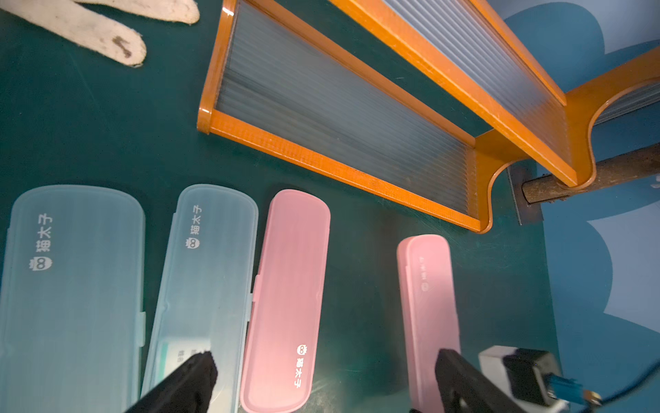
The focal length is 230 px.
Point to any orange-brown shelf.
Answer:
(x=339, y=164)
